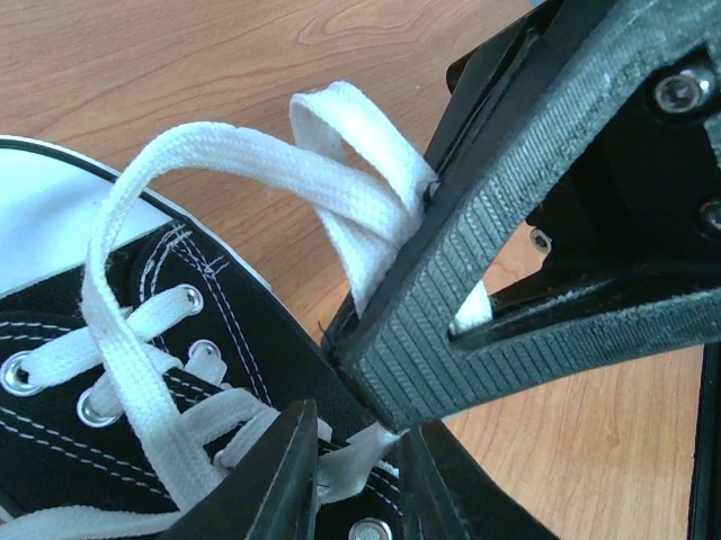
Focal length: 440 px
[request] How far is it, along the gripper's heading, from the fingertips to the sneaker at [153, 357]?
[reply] 10 mm
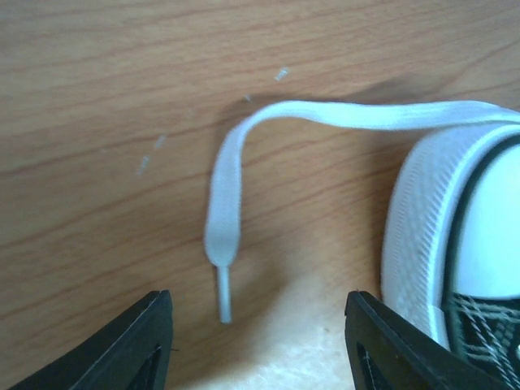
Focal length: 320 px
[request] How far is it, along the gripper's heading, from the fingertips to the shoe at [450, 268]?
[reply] 8 mm
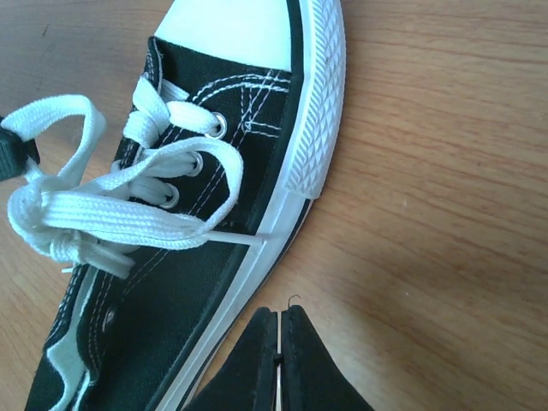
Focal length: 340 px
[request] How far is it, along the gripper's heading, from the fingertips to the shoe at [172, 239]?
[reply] 9 mm
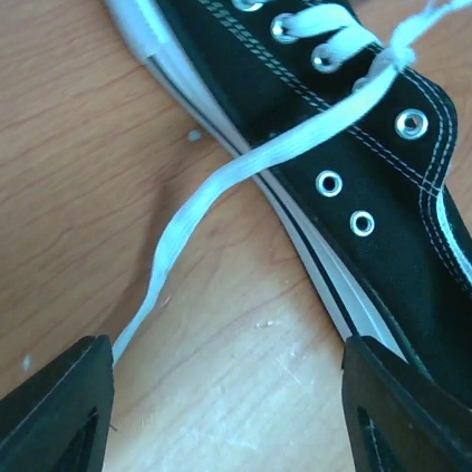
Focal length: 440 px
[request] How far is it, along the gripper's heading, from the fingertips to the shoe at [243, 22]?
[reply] 83 mm
